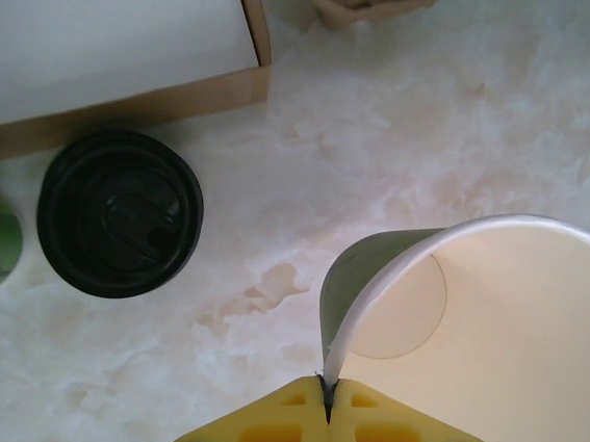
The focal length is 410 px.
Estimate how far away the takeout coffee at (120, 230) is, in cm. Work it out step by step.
Real span ~ 9.4 cm
Endpoints: (120, 131), (120, 297)
Apparent span = 297 - 131 = 166 px
Distance = focal length * real span / apparent span = 410 * 9.4 / 166 = 23.2 cm
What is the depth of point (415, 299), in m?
0.188
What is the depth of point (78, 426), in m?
0.269
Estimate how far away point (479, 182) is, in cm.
31.9
